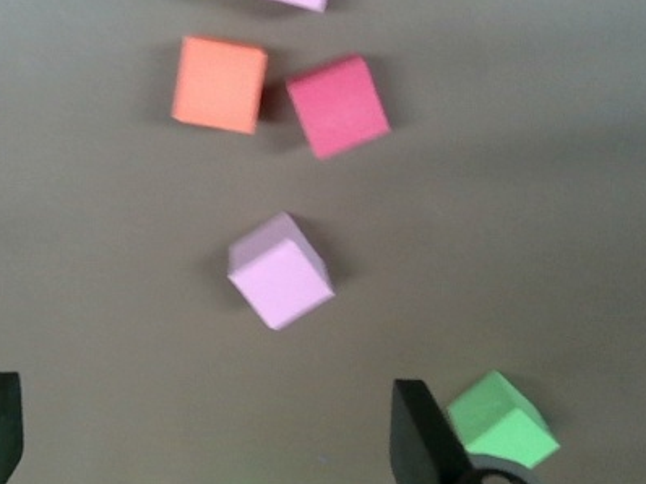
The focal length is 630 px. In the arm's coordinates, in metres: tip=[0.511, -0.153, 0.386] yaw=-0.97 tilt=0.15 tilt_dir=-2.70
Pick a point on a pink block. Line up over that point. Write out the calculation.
Pink block: at (276, 267)
Spot straight below the gripper: (245, 138)
Gap right in the picture ≈ 0.025 m
Gap up in the picture ≈ -0.094 m
Picture right, in the arm's axes = (cos(yaw), sin(yaw)) = (cos(-0.97), sin(-0.97)) = (0.565, -0.825)
Picture up, in the arm's axes = (-sin(yaw), cos(yaw)) = (0.825, 0.565)
Move = gap right · picture right + gap up · picture up = 0.025 · (0.565, -0.825) + (-0.094) · (0.825, 0.565) = (-0.063, -0.074) m
New position = tip + move = (0.511, -0.153) + (-0.063, -0.074) = (0.448, -0.227) m
Distance to move = √((-0.063)² + (-0.074)²) = 0.097 m
Lined up to begin with (within 0.02 m)? 0.097 ≥ 0.02, so no
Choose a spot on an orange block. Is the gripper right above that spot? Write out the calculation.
Orange block: at (218, 72)
Spot straight below the gripper: (245, 138)
Gap right in the picture ≈ -0.017 m
Gap up in the picture ≈ 0.062 m
Picture right, in the arm's axes = (cos(yaw), sin(yaw)) = (cos(-0.97), sin(-0.97)) = (0.565, -0.825)
Picture up, in the arm's axes = (-sin(yaw), cos(yaw)) = (0.825, 0.565)
Move = gap right · picture right + gap up · picture up = -0.017 · (0.565, -0.825) + 0.062 · (0.825, 0.565) = (0.042, 0.049) m
New position = tip + move = (0.511, -0.153) + (0.042, 0.049) = (0.553, -0.104) m
Distance to move = √(0.042² + 0.049²) = 0.065 m
Lined up (within 0.02 m)? 0.065 ≥ 0.02, so no
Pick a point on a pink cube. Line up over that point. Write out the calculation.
Pink cube: at (333, 96)
Spot straight below the gripper: (245, 138)
Gap right in the picture ≈ 0.069 m
Gap up in the picture ≈ 0.042 m
Picture right, in the arm's axes = (cos(yaw), sin(yaw)) = (cos(-0.97), sin(-0.97)) = (0.565, -0.825)
Picture up, in the arm's axes = (-sin(yaw), cos(yaw)) = (0.825, 0.565)
Move = gap right · picture right + gap up · picture up = 0.069 · (0.565, -0.825) + 0.042 · (0.825, 0.565) = (0.074, -0.033) m
New position = tip + move = (0.511, -0.153) + (0.074, -0.033) = (0.585, -0.186) m
Distance to move = √(0.074² + (-0.033)²) = 0.081 m
Lined up to begin with (within 0.02 m)? 0.081 ≥ 0.02, so no
